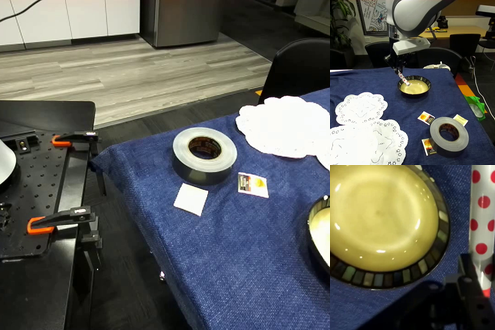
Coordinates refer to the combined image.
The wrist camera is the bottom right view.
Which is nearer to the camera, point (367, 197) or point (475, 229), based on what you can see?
point (475, 229)

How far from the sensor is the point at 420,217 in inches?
13.19

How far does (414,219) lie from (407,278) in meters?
0.083

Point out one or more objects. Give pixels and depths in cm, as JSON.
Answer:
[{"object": "bowl", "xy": [377, 213], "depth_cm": 34.3}]

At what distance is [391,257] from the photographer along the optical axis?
1.194ft

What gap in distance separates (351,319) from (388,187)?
0.270m

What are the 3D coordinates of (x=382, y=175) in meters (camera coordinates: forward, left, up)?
(0.311, 0.038, 0.093)

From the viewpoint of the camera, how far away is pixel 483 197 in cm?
15.2

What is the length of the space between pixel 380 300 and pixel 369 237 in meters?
0.134

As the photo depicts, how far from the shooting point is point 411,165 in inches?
10.55

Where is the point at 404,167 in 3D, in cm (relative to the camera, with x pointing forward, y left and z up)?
(28.8, 1.0, 9.6)

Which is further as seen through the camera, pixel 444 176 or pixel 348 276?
pixel 348 276

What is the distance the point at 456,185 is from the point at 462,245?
3.73 inches

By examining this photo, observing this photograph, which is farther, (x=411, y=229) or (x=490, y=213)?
(x=411, y=229)

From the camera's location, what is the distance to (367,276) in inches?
13.97

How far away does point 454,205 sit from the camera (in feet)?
1.104

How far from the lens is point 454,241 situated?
0.365m

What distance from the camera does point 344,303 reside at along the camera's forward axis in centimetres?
44.8
